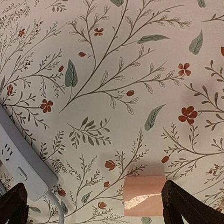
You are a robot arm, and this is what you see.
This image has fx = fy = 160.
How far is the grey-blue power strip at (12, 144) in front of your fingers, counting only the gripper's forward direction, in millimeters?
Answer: 85 millimeters along the approach axis.
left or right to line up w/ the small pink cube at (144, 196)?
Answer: From what I can see, right.
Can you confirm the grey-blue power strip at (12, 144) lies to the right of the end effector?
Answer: No
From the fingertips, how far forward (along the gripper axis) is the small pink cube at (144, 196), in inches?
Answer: The small pink cube at (144, 196): 1.0 inches.
